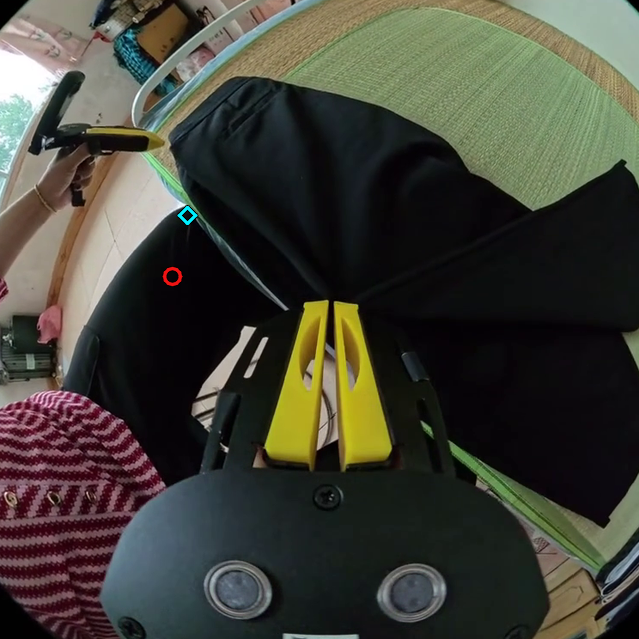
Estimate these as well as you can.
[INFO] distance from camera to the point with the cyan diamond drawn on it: 33.3 centimetres
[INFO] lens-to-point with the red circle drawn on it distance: 31.5 centimetres
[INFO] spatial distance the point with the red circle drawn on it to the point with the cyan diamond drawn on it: 10.5 centimetres
